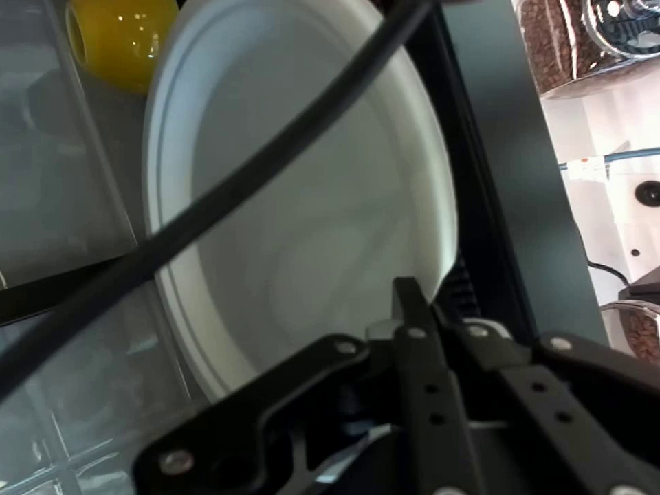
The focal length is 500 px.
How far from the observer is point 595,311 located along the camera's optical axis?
211 mm

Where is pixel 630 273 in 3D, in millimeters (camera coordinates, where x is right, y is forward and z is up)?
(496, 833, -43)

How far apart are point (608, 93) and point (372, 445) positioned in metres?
0.853

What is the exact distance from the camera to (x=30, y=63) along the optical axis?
417 mm

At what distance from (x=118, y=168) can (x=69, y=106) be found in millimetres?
63

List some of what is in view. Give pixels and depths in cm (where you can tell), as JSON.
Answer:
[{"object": "white oval plate", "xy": [306, 179], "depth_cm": 20.6}, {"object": "black cable", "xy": [272, 165]}]

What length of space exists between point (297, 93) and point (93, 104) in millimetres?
312

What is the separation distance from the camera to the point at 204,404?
17.66 inches

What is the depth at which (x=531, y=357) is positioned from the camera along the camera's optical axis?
0.117 meters

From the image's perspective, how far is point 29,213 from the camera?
0.404 metres

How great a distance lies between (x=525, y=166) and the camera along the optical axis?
0.649 ft

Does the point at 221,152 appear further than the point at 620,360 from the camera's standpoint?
Yes

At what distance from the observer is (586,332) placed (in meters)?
0.205

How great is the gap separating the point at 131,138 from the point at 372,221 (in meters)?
0.336

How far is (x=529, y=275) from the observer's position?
7.56 inches

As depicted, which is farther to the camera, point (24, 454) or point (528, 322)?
point (24, 454)

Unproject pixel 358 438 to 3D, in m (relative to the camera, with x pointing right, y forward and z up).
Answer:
(0.007, 0.122, -0.047)

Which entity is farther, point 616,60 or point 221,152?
point 616,60
